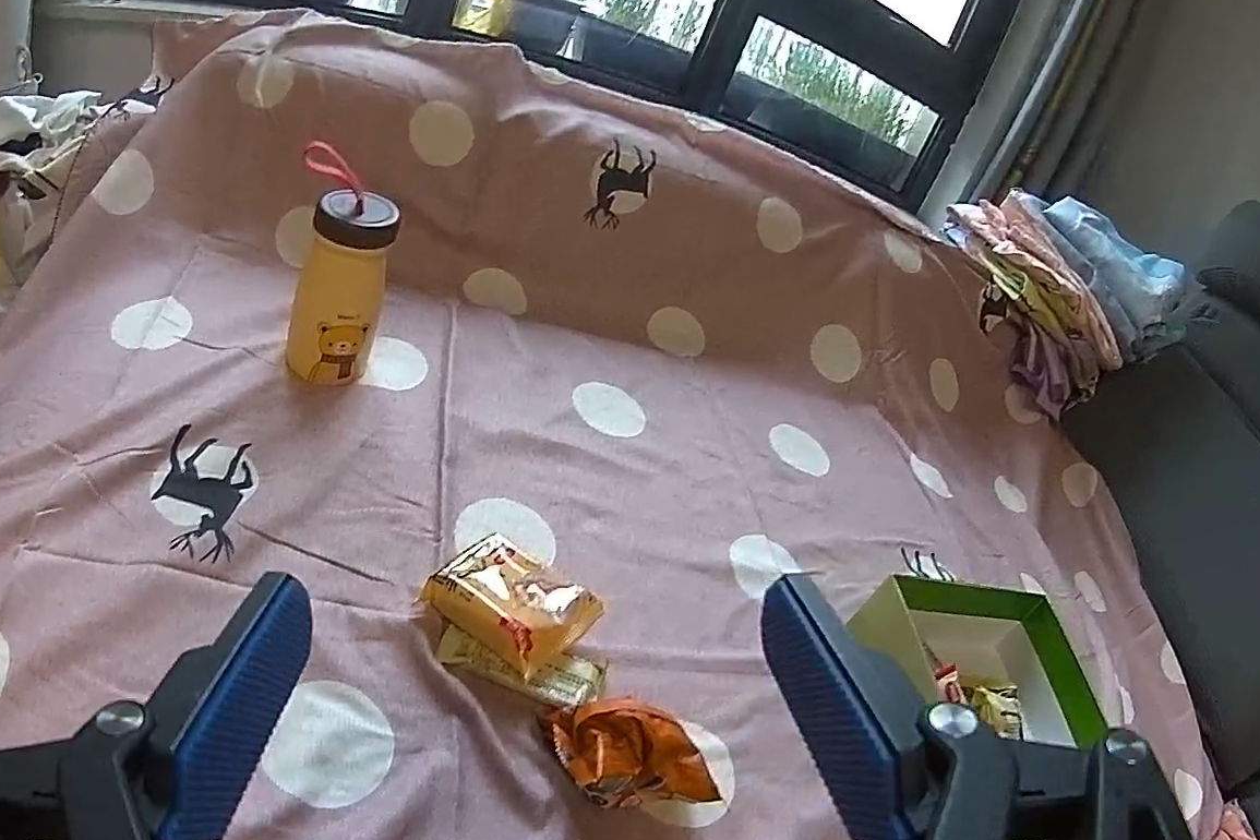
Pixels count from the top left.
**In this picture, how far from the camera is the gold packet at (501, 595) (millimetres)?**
358 mm

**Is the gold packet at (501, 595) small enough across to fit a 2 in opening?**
No

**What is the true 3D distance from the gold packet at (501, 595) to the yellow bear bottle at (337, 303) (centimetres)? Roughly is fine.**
24 cm

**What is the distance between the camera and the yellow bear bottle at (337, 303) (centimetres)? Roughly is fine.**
46 cm

